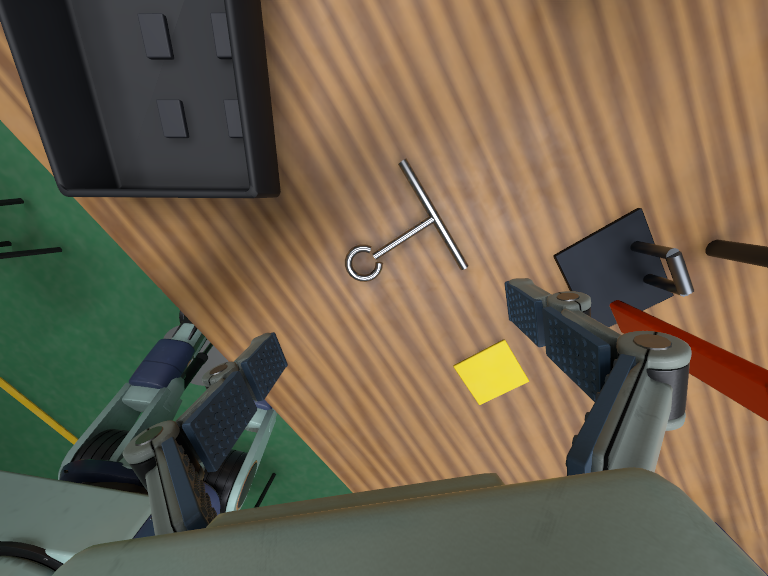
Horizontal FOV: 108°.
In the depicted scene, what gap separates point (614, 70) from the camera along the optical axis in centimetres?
35.5

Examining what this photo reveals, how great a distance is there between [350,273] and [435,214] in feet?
0.506

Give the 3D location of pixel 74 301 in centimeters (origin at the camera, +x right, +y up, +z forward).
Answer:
(-149.0, -6.5, 134.8)

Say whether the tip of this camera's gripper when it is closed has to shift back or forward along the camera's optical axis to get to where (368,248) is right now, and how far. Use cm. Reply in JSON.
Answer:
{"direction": "forward", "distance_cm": 25.2}

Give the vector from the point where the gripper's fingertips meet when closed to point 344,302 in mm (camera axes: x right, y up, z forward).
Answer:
(-69, -2, 298)

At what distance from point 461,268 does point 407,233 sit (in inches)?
3.89

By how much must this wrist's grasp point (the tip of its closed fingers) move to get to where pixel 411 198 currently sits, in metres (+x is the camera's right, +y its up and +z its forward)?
(0.037, 0.154, 0.242)

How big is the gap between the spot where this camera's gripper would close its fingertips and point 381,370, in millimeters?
362

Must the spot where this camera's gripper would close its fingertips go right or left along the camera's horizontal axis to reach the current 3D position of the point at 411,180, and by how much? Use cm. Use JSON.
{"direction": "right", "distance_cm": 3.5}

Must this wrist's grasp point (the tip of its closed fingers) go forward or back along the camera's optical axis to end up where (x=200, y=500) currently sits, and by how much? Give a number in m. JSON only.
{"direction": "back", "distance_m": 0.092}

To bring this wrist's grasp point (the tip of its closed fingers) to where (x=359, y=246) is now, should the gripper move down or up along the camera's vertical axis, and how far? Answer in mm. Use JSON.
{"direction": "up", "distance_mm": 85}

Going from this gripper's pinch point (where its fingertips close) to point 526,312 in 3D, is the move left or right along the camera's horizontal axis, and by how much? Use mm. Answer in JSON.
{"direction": "right", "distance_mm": 67}

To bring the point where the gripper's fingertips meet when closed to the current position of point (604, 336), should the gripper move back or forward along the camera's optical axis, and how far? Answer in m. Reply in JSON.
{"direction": "back", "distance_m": 0.074}

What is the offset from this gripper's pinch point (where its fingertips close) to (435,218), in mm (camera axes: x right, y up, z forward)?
(71, 123, 234)

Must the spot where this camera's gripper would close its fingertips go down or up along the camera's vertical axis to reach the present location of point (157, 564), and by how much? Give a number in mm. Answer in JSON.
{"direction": "down", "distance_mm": 17}

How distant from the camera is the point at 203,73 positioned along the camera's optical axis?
0.364m

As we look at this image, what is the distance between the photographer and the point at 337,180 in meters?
0.406

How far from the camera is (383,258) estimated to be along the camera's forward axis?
0.441 meters

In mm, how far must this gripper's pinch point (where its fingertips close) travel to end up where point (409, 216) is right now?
284
